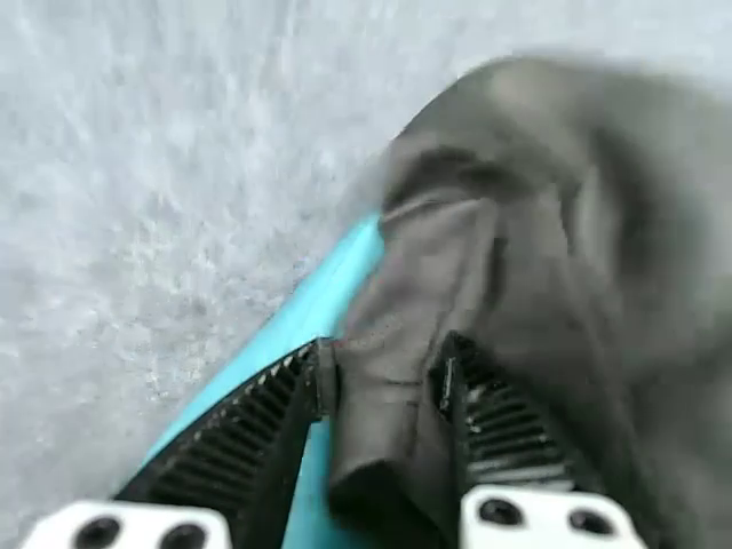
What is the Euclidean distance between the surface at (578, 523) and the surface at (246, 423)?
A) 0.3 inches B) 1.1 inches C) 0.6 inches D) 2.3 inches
D
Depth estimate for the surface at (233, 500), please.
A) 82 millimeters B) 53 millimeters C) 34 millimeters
A
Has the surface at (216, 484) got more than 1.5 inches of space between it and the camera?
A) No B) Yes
B
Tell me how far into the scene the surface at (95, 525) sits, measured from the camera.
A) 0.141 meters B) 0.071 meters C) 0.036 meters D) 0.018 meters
B
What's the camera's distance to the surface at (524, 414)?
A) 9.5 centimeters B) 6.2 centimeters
A
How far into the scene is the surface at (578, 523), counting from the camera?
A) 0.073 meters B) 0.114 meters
A
